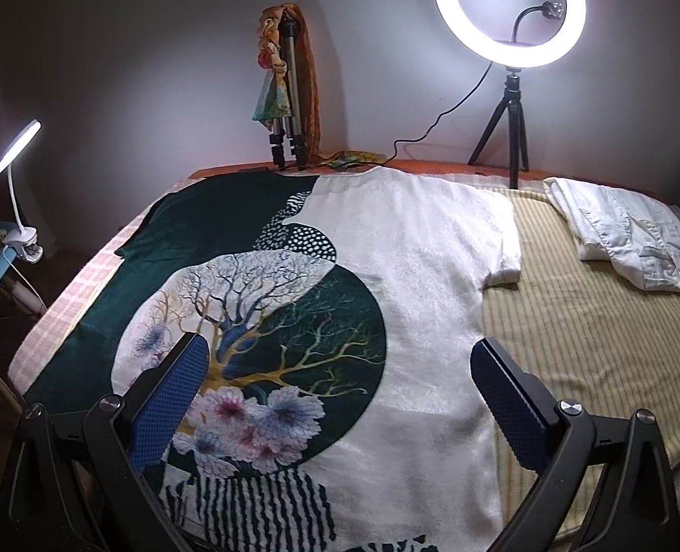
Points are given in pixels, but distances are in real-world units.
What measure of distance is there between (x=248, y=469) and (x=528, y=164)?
2.206ft

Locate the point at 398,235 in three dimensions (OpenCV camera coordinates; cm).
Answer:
(7.4, -5.1, 39.4)

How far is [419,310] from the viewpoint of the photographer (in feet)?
0.980

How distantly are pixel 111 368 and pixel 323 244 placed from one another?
29.6cm

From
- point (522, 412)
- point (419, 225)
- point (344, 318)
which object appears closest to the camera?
point (522, 412)

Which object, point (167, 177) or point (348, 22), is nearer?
point (348, 22)

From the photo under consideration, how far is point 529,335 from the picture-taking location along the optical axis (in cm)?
25.5

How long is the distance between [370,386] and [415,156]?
49.8cm

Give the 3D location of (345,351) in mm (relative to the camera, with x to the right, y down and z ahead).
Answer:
(5, 66, 271)

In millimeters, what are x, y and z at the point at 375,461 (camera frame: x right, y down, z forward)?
(25, 132, 195)

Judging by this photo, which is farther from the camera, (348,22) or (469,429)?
(348,22)

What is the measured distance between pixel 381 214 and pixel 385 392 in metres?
0.268

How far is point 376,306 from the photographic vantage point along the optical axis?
12.12 inches

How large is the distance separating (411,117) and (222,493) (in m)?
0.629

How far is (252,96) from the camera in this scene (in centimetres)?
57.0

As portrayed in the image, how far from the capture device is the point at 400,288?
32.2 cm

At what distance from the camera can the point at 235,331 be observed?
299 millimetres

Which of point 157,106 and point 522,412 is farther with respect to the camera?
point 157,106

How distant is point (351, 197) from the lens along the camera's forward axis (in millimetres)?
479

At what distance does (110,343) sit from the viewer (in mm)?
290

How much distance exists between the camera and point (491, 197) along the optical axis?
432 mm

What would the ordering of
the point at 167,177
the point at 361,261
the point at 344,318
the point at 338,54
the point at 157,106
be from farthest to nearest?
the point at 167,177 > the point at 157,106 > the point at 338,54 > the point at 361,261 > the point at 344,318

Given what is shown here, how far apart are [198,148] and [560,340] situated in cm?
80.3
